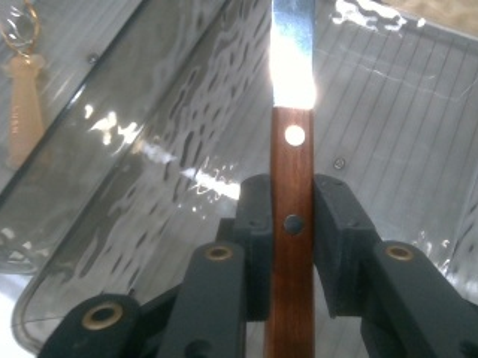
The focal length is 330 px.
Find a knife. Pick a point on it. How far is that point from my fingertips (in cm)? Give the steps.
Where the fingertips would meet: pixel (287, 204), depth ≈ 11.2 cm
Knife: pixel (290, 322), depth ≈ 8.8 cm
Forward = object depth - fingertip depth = 8.8 - 11.2 = -2.4 cm
Right of the fingertips ≈ -0.1 cm
Down from the fingertips ≈ 3.0 cm
Total distance = √(forward² + right² + down²) = √((-2.4)² + (-0.1)² + 3.0²) = 3.8 cm
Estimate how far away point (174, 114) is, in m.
0.139
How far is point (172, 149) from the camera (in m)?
0.152
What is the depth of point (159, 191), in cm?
15.9
